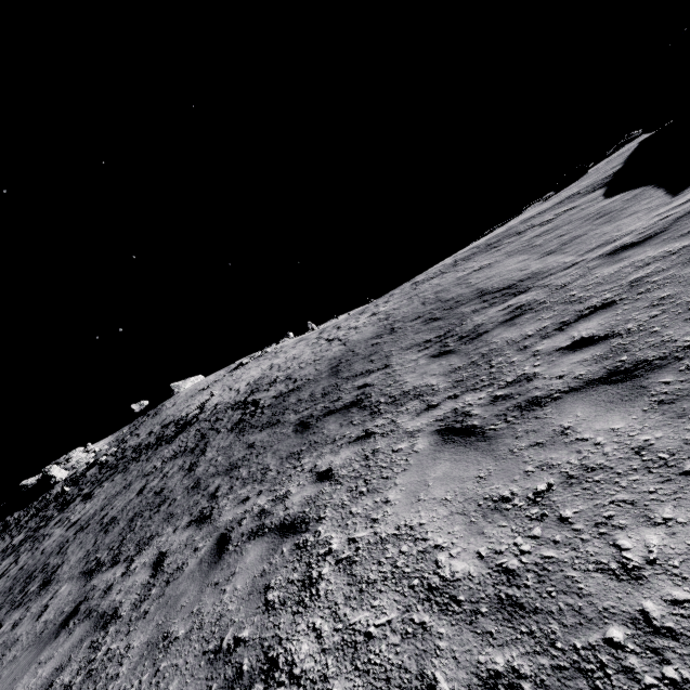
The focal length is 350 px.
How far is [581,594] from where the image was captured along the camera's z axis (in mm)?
1780

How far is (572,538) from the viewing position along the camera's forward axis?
2083 millimetres

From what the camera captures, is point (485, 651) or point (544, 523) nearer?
point (485, 651)

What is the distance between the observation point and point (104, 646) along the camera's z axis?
4876mm

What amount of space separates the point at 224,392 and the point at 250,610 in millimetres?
28704

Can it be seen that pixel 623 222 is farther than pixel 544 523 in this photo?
Yes

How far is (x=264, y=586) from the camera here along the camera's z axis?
3582mm

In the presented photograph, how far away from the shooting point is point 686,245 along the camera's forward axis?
502cm

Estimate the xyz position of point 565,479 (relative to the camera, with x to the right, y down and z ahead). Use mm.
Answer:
(1618, 987, 2534)

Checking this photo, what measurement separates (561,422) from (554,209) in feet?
72.0

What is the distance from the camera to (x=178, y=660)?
3410 millimetres

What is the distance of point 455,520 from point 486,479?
0.50m

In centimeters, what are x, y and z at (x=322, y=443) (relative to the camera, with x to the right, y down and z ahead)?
(-48, 210, 736)

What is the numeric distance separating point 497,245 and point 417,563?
67.5ft

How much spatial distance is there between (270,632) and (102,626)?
15.2ft

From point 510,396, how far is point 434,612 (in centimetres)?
277

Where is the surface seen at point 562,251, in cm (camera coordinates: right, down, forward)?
(642, -274, 1022)

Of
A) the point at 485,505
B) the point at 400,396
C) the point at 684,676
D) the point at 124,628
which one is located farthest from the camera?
the point at 400,396

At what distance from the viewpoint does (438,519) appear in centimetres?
298

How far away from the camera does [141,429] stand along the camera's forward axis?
1470 inches

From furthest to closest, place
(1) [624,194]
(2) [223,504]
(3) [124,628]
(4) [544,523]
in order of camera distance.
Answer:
(1) [624,194]
(2) [223,504]
(3) [124,628]
(4) [544,523]

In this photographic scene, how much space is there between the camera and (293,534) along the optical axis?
4.29 meters

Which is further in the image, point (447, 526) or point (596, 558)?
point (447, 526)
